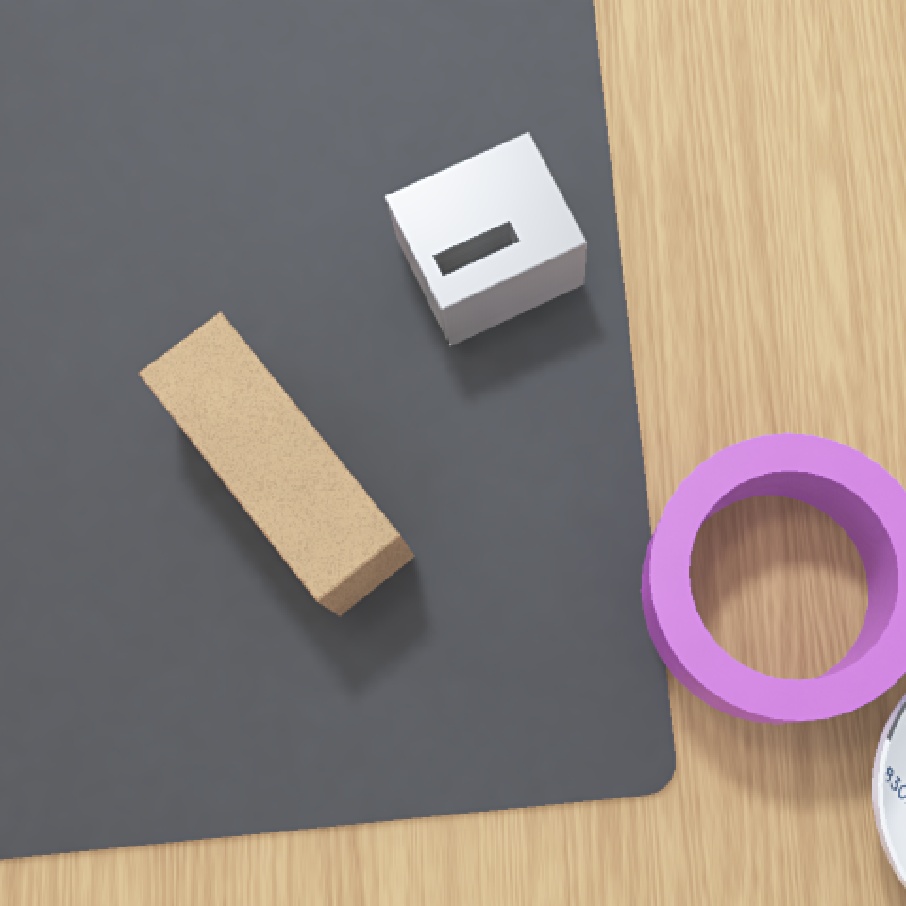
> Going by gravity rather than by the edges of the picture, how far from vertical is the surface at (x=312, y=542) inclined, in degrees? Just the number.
90
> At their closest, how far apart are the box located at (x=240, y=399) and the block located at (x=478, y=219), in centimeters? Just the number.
6.5
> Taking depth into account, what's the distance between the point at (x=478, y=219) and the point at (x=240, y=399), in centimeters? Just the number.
11.2
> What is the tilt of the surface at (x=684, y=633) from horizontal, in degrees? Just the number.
0
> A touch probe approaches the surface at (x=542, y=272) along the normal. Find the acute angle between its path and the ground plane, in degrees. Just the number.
1
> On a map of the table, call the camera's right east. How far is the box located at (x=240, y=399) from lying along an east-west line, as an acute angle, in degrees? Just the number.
52
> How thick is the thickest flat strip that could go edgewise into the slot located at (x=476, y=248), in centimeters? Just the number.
1.0
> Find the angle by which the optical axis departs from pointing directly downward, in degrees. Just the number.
13
